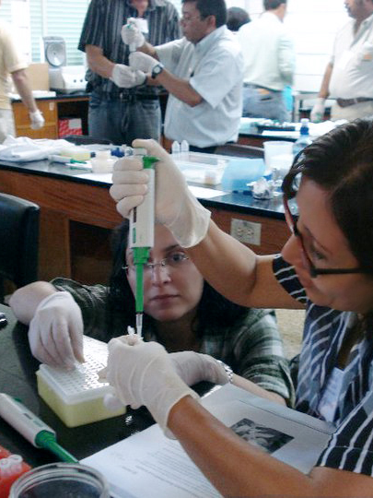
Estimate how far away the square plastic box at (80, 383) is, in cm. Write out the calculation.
Edge pixels: (84, 336), (107, 418)
Physical span ≈ 12.6 cm
Span in pixels = √((107 - 84)² + (418 - 336)²) = 85 px
Focal length ≈ 650 px
Depth = focal length · physical span / span in pixels = 650 · 12.6 / 85 = 96.4 cm
